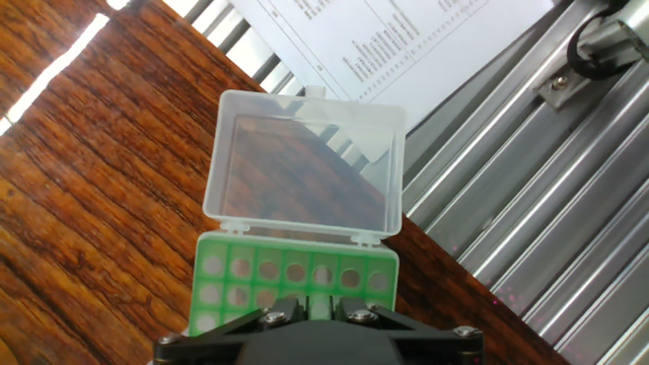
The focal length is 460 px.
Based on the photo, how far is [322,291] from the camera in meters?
0.269

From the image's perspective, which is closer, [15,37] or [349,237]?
[349,237]

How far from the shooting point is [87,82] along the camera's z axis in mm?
411

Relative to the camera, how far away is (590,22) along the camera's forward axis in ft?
1.229

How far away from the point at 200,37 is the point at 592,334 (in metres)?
0.442

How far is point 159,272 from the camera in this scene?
1.352 feet

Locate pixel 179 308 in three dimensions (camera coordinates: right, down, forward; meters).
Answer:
(-0.133, 0.117, 0.413)

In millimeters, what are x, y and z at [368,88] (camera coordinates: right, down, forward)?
(37, -80, 410)

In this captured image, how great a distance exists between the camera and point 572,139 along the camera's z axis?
413 mm

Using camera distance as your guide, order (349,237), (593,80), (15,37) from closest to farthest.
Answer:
(349,237), (593,80), (15,37)

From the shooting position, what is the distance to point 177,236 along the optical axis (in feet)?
1.353

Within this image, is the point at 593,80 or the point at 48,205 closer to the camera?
the point at 593,80

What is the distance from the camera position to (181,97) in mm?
411

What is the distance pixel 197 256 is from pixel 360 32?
0.805 feet

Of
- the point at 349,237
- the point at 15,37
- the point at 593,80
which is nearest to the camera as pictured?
the point at 349,237

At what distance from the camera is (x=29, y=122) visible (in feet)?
1.349

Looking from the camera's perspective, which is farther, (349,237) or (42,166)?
(42,166)

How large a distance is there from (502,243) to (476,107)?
0.409 feet

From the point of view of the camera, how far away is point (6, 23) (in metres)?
0.410

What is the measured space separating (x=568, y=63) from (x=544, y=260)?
17.2 cm

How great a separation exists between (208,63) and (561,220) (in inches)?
13.65

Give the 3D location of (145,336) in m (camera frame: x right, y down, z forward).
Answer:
(-0.164, 0.142, 0.414)

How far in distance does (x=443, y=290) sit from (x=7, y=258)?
15.43 inches
